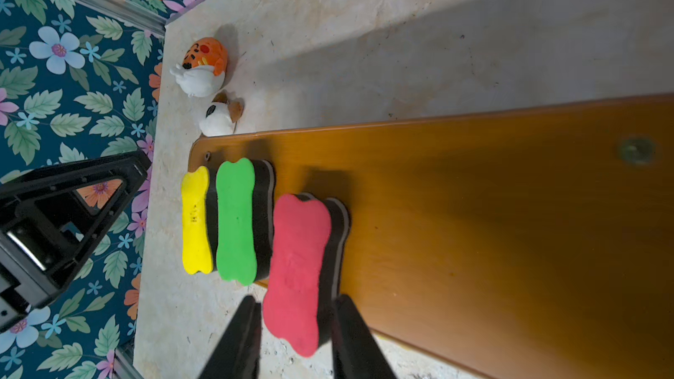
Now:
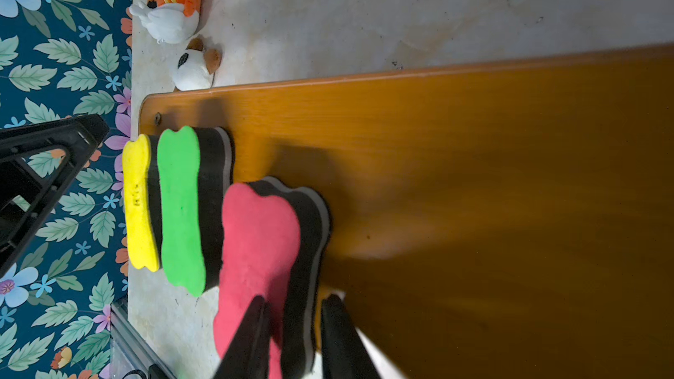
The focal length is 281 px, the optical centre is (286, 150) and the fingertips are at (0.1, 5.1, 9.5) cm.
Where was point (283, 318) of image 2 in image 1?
[318, 285]
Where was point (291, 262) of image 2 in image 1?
[324, 244]
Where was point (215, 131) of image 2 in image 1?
[262, 162]
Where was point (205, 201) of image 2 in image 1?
[256, 211]
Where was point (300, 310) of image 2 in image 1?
[329, 281]
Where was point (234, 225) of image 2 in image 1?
[283, 223]
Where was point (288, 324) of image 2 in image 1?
[321, 290]
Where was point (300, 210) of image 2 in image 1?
[331, 210]
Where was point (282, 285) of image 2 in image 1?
[318, 261]
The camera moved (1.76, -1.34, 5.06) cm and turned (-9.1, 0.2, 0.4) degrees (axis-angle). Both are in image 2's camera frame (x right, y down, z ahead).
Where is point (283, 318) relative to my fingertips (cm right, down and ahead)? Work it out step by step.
Same point in image 1: (318, 285)
Lens distortion: small
Corrected for the turn = (318, 285) rotated by (9.1, -0.2, -0.4) degrees = (316, 233)
Shift in y = 233 - 318 = -85 px
Pixels from centre = 233 - 150 = 83 px
Depth = (focal length * move down - pixels from centre * move ahead) / shift = (281 * (-1.34) - 83 * 5.06) / (-85) = (-376.54 - 419.98) / (-85) = -796.52 / (-85) = 9.4 cm
Right of the camera: about -0.1 cm
Down from the camera: about 5.3 cm
From the fingertips = (right, down, depth) - fingertips = (-0.1, 5.3, 9.4) - (0.1, 5.1, 9.5) = (-0.2, 0.2, -0.1) cm
Is that point where the fingertips would close? yes
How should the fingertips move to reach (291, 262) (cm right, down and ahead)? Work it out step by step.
Same point in image 1: (324, 244)
Lens distortion: small
Corrected for the turn = (324, 244) rotated by (9.1, -0.2, -0.4) degrees = (322, 196)
Shift in y = 196 - 262 = -66 px
Pixels from centre = 196 - 150 = 46 px
Depth = (focal length * move down - pixels from centre * move ahead) / shift = (281 * (-1.34) - 46 * 5.06) / (-66) = (-376.54 - 232.76) / (-66) = -609.3 / (-66) = 9.2 cm
Right of the camera: about 0.2 cm
Down from the camera: about 3.4 cm
From the fingertips = (right, down, depth) - fingertips = (0.2, 3.4, 9.2) - (0.1, 5.1, 9.5) = (0.1, -1.7, -0.3) cm
Is that point where the fingertips would close? maybe
